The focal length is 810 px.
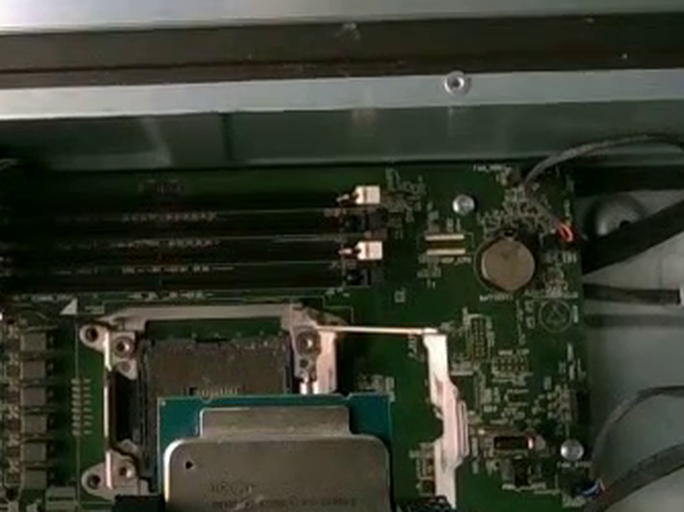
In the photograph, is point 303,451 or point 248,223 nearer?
point 303,451

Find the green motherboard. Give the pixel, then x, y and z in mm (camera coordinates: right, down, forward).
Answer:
[499,370], at (59, 43, 326)

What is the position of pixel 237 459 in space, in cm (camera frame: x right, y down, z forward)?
(-1.9, 3.7, 15.0)

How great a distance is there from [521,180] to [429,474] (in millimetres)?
118

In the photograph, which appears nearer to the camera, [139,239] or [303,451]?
[303,451]

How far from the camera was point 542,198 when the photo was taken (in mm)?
329

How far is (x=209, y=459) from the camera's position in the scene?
149mm

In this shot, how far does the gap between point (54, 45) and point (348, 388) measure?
0.633 ft

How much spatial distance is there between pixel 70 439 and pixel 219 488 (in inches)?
7.04

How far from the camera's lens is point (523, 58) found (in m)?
0.176

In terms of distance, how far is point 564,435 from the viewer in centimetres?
32.8

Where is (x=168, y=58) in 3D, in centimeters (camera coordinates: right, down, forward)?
(-3.7, -4.2, 16.6)

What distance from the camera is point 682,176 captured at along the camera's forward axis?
1.152 feet

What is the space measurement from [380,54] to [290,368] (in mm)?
167

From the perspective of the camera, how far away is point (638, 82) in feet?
0.580

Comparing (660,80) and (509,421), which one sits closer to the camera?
(660,80)

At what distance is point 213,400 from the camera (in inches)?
6.07

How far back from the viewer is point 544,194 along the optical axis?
0.329 metres
